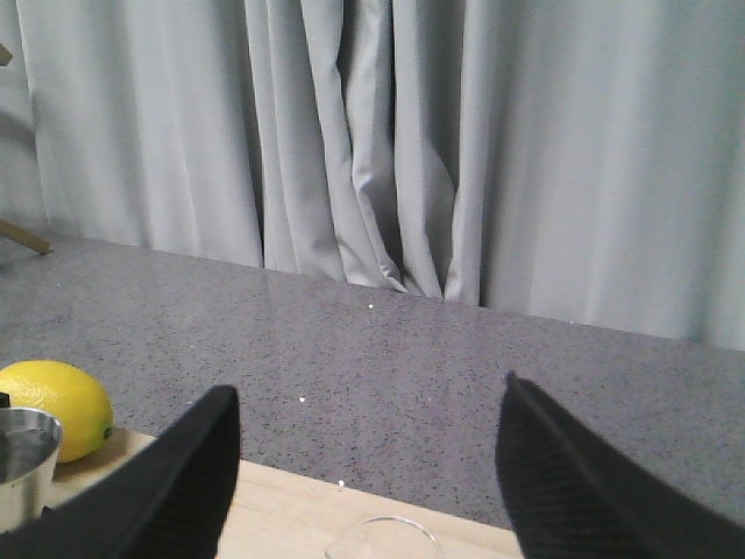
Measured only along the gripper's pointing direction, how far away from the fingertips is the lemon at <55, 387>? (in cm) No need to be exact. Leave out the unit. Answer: 22
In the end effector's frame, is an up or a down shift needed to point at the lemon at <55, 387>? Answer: down
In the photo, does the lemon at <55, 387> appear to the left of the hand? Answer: yes
